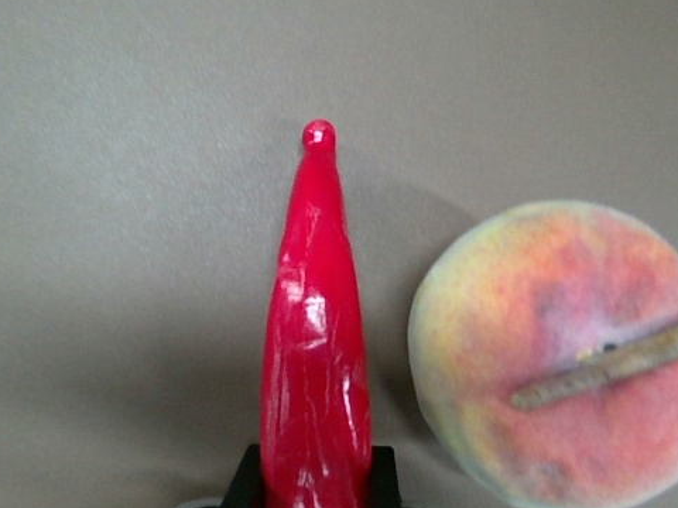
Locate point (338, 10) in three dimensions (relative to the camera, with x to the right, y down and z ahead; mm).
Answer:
(0, -77, 176)

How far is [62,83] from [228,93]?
4.8 cm

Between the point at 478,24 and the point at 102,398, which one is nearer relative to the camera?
the point at 102,398

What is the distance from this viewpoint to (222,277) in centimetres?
16.8

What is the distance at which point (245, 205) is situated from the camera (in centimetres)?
17.0

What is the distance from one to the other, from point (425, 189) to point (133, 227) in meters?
0.092

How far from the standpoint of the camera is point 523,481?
123 millimetres

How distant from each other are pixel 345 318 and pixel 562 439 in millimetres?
55

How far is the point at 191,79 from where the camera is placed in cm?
16.9

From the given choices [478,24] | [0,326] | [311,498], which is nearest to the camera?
[311,498]

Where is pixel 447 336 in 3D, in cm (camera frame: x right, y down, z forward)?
(2.5, 1.9, 12.7)

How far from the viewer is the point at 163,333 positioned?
165mm

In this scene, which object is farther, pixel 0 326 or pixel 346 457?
pixel 0 326

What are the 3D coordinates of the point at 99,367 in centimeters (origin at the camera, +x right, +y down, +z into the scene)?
(-7.1, 3.4, 16.2)

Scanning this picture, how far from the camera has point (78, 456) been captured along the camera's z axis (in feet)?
0.527

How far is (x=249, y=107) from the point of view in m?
0.171

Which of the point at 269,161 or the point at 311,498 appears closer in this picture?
the point at 311,498

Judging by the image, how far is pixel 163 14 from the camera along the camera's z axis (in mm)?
168

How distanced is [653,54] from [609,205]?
57mm

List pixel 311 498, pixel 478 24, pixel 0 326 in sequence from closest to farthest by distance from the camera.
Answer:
pixel 311 498 → pixel 0 326 → pixel 478 24

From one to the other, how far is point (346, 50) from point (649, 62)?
0.356ft

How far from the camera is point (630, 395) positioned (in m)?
0.118

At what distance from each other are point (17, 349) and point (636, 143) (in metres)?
0.211
